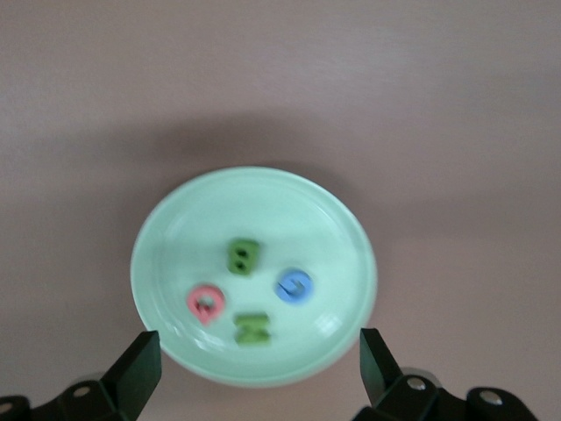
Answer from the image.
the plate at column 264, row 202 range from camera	0.278 m
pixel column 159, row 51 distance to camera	0.247 m
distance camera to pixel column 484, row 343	0.329 m
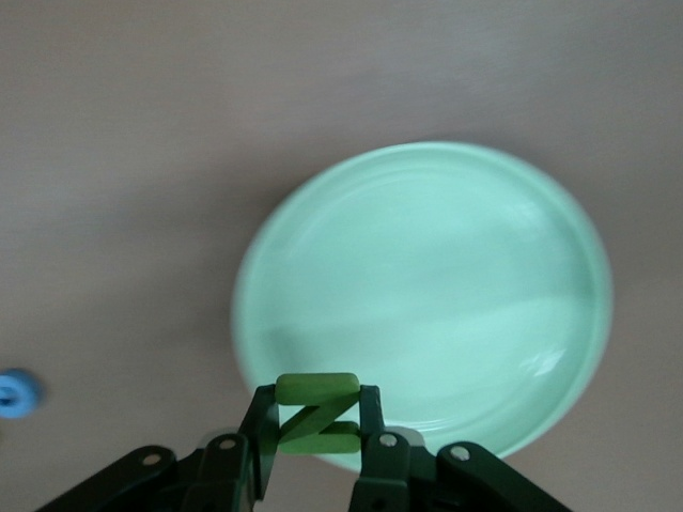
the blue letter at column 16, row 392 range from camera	0.263 m
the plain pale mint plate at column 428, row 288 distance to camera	0.240 m
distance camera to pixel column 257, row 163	0.225 m
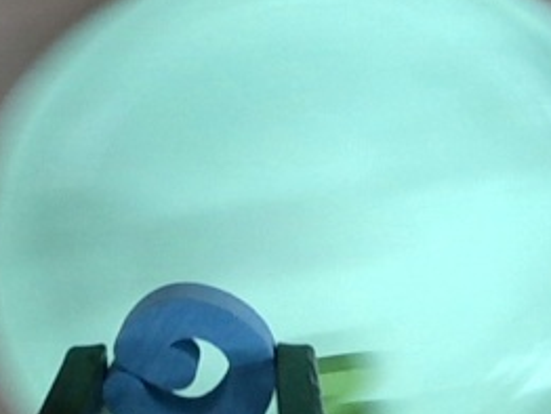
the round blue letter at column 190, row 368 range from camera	0.157 m
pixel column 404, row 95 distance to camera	0.237 m
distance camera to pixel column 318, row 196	0.252 m
